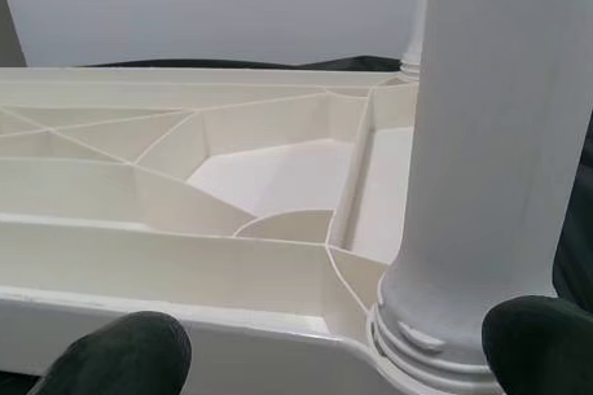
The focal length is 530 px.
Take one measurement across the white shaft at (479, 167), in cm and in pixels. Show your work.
Physical span ≈ 3.1 cm
Endpoints: (413, 155), (571, 186)
Apparent span = √((571 − 413)² + (186 − 155)²) = 161 px
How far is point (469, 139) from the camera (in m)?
0.098
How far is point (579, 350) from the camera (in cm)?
7.5
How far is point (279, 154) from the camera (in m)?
0.337
